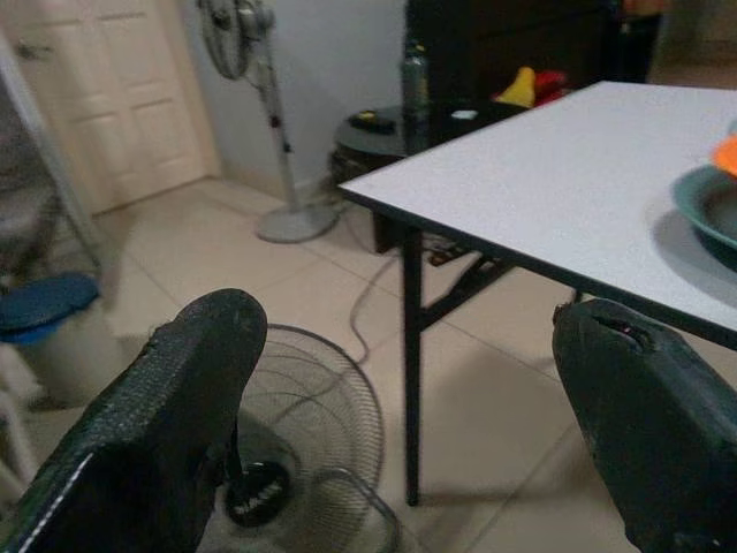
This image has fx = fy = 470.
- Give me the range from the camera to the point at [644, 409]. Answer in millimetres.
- About 69 millimeters.
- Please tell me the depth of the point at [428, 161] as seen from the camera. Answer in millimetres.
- About 628 millimeters.
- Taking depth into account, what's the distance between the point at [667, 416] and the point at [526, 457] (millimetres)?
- About 1021 millimeters.
